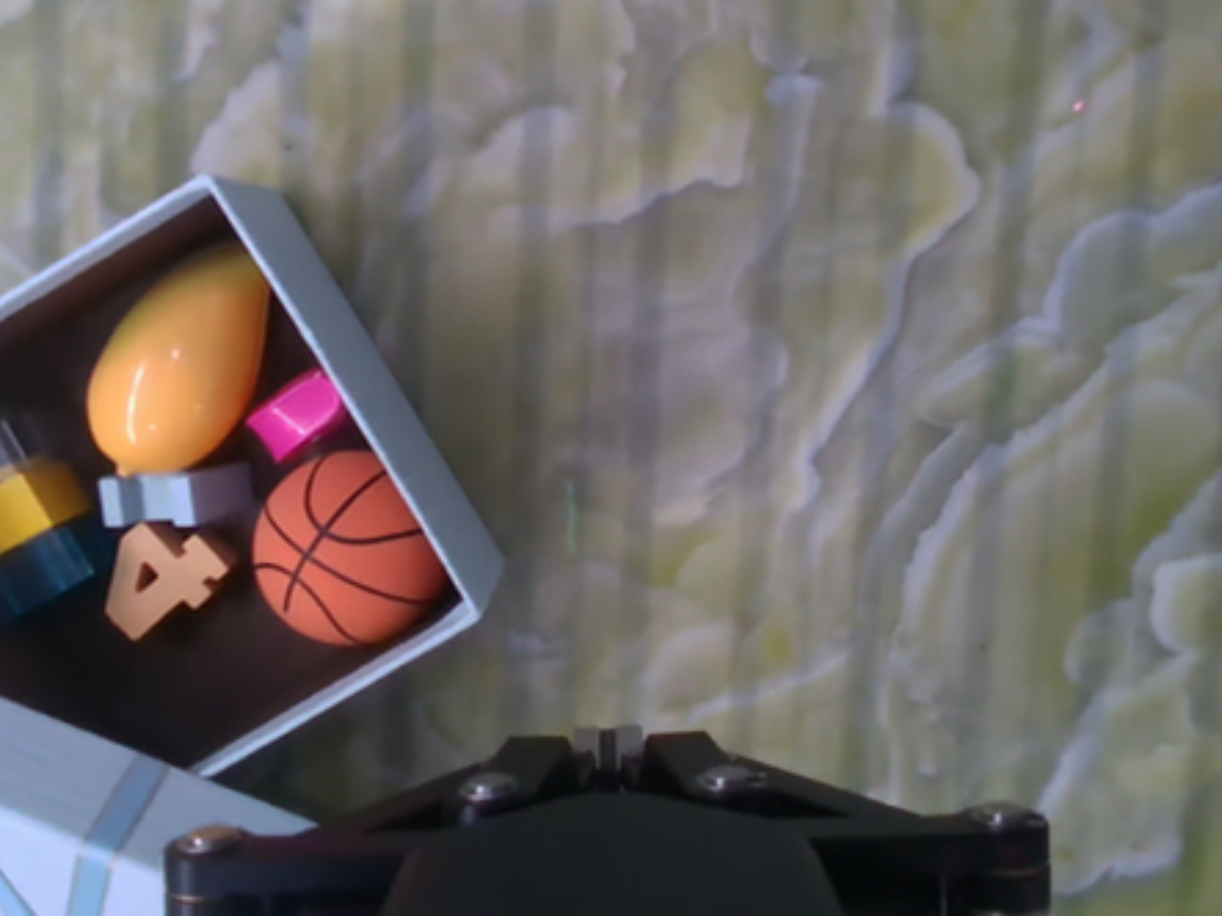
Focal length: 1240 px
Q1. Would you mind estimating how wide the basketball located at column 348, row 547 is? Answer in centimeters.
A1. 5.0 centimeters

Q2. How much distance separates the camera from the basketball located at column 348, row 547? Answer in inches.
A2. 14.3 inches

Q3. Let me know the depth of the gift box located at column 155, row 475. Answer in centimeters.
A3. 39.5 centimeters

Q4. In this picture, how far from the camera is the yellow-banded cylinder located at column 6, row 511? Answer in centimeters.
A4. 38.8 centimeters

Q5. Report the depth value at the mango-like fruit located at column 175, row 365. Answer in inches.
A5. 15.1 inches

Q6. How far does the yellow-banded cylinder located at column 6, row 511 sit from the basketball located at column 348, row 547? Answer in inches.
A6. 4.5 inches

